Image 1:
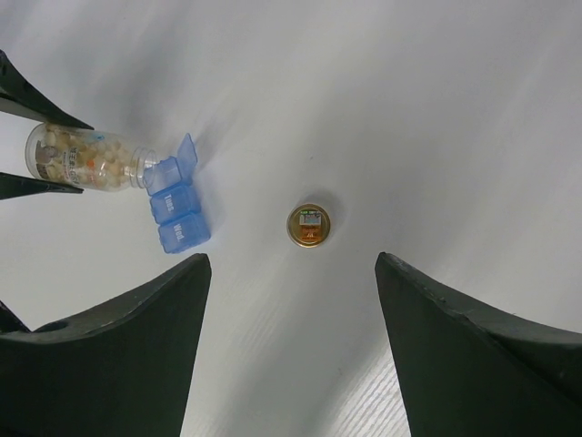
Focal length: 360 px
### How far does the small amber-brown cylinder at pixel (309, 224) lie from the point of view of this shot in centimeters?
30.2

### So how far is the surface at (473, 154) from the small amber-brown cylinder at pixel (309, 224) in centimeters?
14.5

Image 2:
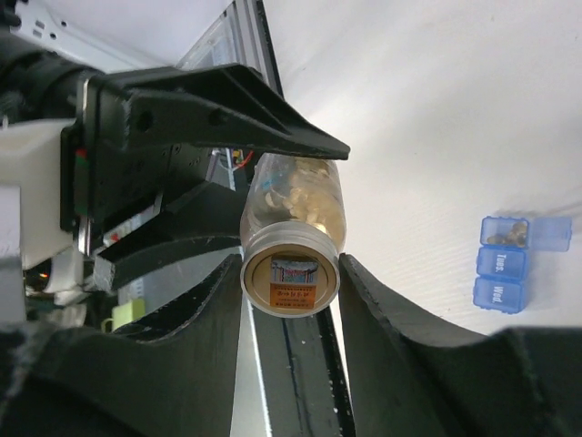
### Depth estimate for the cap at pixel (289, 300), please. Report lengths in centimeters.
13.8

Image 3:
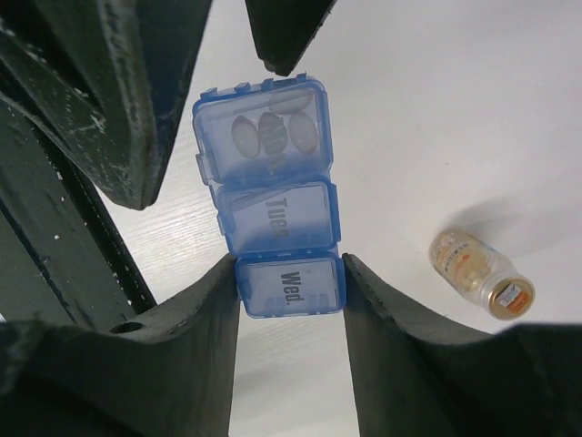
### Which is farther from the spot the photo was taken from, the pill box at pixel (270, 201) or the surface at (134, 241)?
surface at (134, 241)

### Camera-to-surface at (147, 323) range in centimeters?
7.7

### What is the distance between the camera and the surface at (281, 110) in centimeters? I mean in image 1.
32.9

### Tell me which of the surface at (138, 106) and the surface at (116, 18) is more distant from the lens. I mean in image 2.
surface at (116, 18)

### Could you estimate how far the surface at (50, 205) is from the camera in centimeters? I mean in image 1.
38.9

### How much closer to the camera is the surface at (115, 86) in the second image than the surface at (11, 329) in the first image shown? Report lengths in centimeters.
27.3

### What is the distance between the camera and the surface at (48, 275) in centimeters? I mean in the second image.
94.9

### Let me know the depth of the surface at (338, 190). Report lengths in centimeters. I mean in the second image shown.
17.9

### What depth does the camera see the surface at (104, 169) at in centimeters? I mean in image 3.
8.0

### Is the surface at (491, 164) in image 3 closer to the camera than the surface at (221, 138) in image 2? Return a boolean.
false

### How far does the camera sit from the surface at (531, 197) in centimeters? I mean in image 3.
35.4

